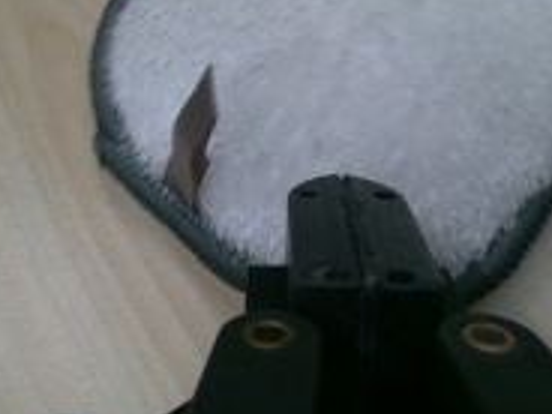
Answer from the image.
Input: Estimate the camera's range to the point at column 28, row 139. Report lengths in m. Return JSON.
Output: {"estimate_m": 0.146}
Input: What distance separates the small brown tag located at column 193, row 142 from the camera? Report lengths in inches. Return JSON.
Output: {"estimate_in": 5.3}
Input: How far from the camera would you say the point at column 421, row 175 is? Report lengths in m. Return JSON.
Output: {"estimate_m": 0.120}
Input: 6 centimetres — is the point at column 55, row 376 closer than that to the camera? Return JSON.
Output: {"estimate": false}
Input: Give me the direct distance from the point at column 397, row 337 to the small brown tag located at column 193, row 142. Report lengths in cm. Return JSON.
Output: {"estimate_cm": 7.3}
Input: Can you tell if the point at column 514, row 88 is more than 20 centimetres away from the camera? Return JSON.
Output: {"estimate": false}
